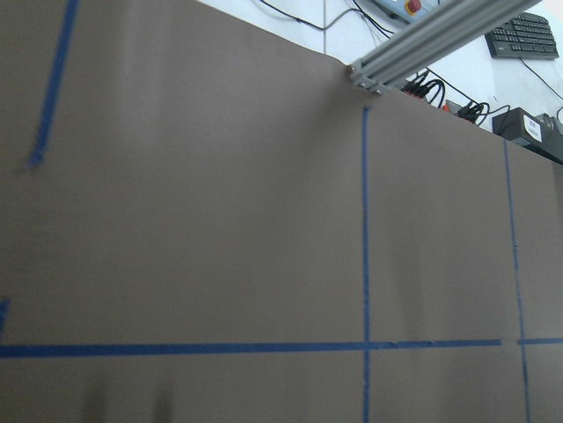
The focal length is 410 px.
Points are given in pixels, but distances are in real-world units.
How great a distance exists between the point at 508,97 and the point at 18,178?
1.16 meters

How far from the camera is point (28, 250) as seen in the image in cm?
33.8

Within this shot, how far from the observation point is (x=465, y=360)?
0.63 m

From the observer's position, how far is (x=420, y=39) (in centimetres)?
50.6

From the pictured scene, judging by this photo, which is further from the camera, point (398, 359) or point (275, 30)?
point (275, 30)

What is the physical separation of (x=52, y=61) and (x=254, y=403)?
0.39 metres

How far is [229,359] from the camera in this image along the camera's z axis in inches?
16.41

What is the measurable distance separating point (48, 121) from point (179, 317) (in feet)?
0.71

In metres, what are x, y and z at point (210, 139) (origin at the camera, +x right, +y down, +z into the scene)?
(-0.079, -0.082, 0.455)

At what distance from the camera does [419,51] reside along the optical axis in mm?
529

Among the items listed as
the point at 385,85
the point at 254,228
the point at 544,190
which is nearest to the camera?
the point at 254,228

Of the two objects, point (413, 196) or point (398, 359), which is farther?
point (413, 196)

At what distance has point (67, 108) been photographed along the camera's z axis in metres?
0.38

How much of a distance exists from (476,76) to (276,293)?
33.93 inches

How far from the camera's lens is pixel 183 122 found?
44.0cm

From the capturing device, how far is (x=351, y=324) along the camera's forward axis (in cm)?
51.5

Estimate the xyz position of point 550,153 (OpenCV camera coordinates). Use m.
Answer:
(0.682, -0.153, 1.037)

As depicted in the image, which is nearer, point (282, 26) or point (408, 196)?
point (408, 196)

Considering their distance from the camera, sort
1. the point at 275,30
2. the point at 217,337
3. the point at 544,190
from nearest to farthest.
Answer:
the point at 217,337
the point at 275,30
the point at 544,190

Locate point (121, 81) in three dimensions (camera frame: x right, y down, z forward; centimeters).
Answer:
(-16.1, -13.3, 41.1)

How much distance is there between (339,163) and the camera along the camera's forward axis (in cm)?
56.0

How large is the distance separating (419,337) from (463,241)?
0.652 ft

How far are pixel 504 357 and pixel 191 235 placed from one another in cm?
58.6
